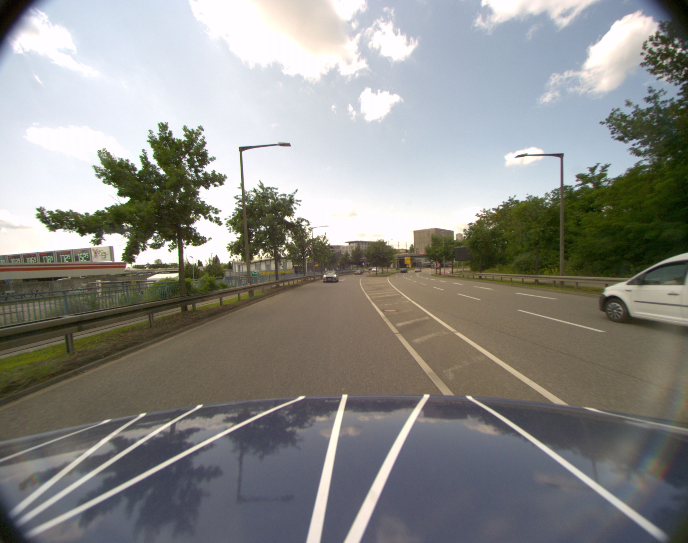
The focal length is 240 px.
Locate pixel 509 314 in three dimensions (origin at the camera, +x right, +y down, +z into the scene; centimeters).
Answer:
(583, 144, 858)

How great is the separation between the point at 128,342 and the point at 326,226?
34.2 m

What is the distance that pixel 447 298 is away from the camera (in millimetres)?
13622

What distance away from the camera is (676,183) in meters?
13.2

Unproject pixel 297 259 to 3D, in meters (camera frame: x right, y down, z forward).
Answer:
(-6.27, -1.92, 31.97)

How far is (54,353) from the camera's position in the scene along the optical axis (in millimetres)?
5250

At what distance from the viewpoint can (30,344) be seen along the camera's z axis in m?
3.74

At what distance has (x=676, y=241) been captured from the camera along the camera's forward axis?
14.1m

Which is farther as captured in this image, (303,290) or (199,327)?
(303,290)

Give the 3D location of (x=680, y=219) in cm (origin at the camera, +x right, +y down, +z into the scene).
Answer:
(1953, -320, 1409)

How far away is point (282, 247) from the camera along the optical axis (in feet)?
78.8

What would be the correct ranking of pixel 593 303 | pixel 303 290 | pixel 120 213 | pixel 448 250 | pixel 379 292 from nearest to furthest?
pixel 120 213 → pixel 593 303 → pixel 379 292 → pixel 303 290 → pixel 448 250

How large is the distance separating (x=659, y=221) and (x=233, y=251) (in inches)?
1097

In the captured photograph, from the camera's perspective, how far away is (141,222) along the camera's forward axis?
6.43 metres

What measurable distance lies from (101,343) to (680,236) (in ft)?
82.4

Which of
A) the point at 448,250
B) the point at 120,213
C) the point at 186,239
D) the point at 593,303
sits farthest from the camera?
the point at 448,250

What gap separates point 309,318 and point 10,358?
20.9 ft

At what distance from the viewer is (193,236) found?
9.56m

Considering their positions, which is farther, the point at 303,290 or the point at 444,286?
the point at 444,286

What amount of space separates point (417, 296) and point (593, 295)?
840cm

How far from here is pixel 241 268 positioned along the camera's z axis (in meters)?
59.4

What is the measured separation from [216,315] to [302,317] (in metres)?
3.07

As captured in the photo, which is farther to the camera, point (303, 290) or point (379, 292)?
point (303, 290)
